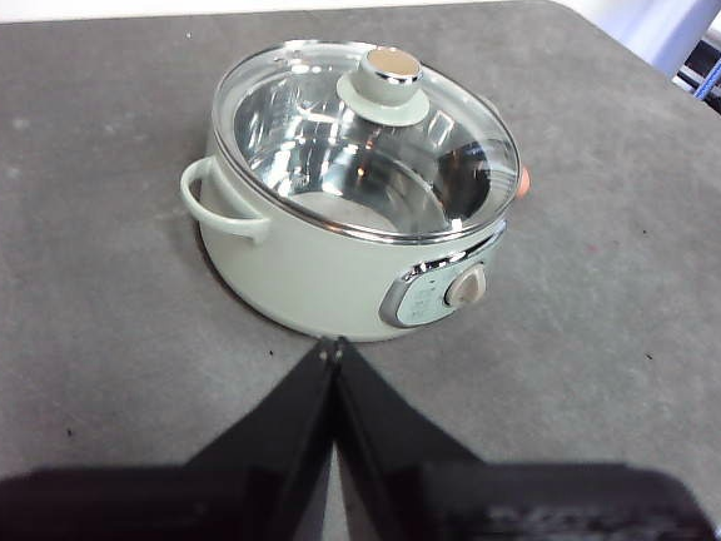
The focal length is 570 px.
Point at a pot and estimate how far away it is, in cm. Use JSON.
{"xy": [348, 190], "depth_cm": 55.4}
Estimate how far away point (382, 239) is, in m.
0.358
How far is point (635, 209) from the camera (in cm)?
68.0
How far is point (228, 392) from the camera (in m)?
0.415
